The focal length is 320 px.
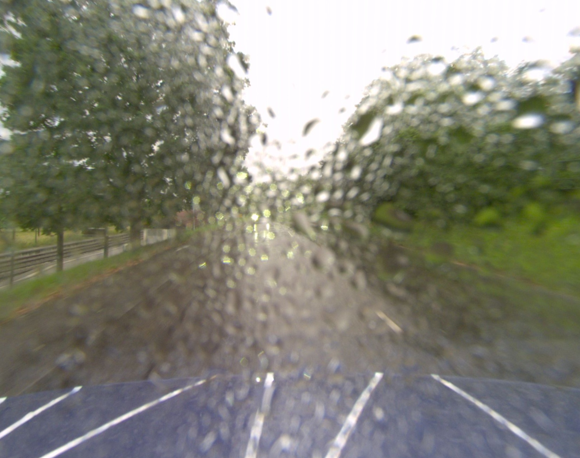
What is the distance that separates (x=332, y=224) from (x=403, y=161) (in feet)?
37.7

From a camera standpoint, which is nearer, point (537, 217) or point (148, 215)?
point (537, 217)

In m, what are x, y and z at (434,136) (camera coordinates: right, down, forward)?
(5.67, -3.68, 12.93)

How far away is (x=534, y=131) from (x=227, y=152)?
10.4 m

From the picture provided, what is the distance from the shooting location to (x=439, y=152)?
12447mm

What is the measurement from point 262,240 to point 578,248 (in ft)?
36.9

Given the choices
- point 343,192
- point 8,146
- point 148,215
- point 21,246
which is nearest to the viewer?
point 8,146

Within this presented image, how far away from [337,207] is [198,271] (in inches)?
860

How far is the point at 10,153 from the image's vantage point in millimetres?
10415

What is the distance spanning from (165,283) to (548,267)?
8.04 meters

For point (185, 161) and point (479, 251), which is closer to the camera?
point (479, 251)

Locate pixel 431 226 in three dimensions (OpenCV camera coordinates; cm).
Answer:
(562, -14, 1332)

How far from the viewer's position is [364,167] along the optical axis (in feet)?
61.9

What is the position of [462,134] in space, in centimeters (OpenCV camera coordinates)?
(643, -356, 1228)

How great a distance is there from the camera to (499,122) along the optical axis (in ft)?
37.8

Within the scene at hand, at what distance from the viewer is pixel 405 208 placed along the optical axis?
14.5 metres

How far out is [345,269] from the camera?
851 cm

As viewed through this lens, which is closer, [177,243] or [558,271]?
[558,271]

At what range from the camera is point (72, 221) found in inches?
440

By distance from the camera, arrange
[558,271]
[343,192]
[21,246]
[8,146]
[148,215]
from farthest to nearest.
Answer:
[21,246] → [343,192] → [148,215] → [8,146] → [558,271]

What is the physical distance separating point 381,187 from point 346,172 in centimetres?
383

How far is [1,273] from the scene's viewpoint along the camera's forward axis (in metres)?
22.2

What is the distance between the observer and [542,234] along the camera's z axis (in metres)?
8.81
